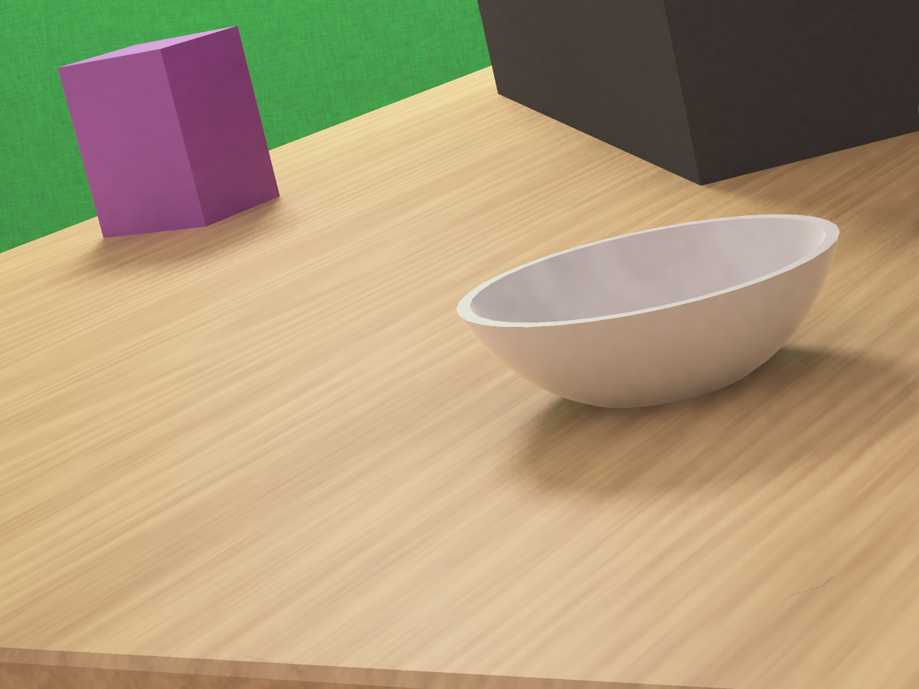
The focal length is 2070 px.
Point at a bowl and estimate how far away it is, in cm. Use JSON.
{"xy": [659, 336], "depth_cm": 41.7}
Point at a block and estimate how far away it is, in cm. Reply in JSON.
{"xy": [170, 133], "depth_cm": 84.1}
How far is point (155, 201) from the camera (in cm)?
85.8
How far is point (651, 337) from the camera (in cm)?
41.8
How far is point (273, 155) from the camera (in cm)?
103.0
